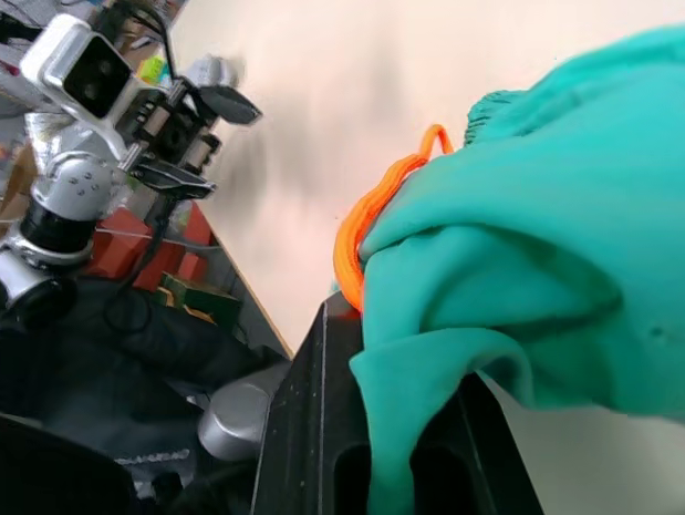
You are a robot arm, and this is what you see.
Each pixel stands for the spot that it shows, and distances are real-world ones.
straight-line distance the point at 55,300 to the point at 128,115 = 193 millimeters
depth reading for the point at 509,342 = 63 millimeters
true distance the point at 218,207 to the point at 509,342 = 412 millimeters
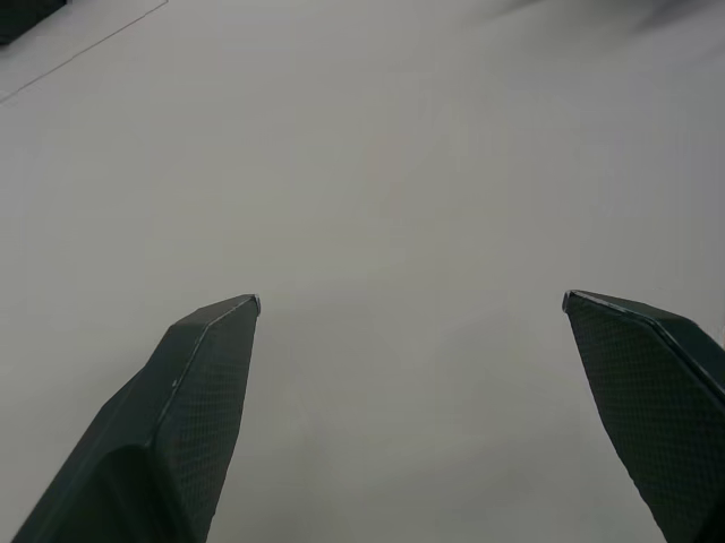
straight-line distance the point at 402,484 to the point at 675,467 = 53 millimeters
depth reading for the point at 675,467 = 66 millimeters
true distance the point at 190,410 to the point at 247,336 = 29 millimeters
